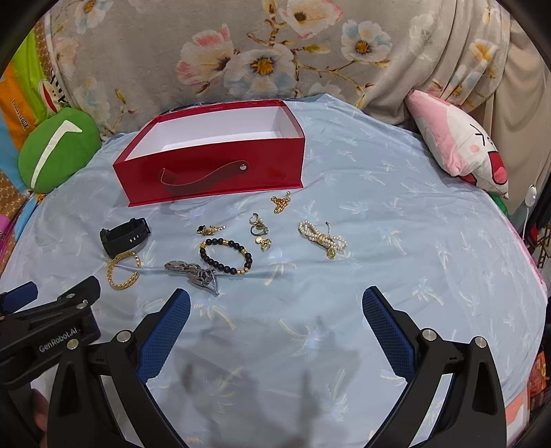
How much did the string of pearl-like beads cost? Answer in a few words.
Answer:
Can't tell from the photo.
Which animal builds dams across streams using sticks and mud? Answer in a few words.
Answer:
The beaver.
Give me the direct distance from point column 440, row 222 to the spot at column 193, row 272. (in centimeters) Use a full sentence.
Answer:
As the crow flies, point column 440, row 222 to the spot at column 193, row 272 is 41.9 cm.
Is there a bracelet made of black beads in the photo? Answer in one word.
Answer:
Yes
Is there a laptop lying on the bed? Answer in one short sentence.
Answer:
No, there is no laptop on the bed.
